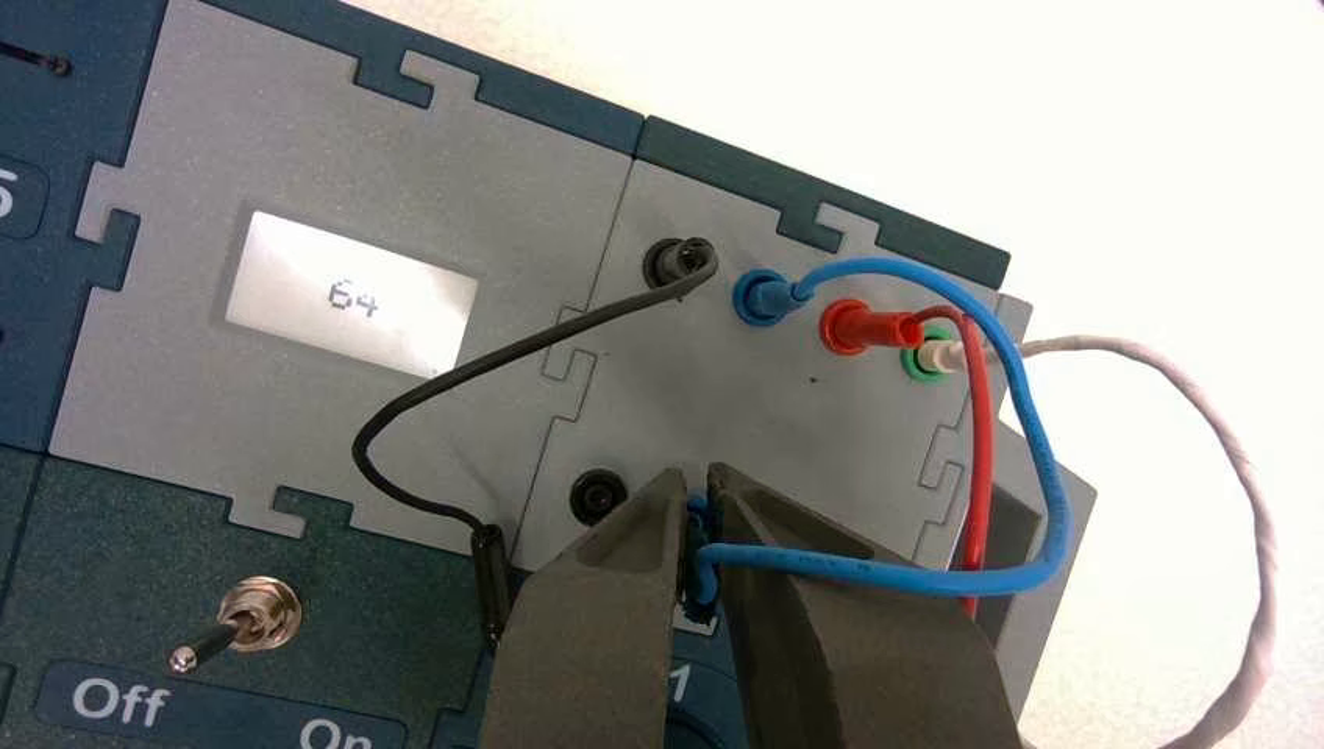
real length of the white display - 4.9 centimetres
the white display_width - 2.5 centimetres
the black socket near <600, 492> distance from the red plug near <857, 328> - 7.1 centimetres
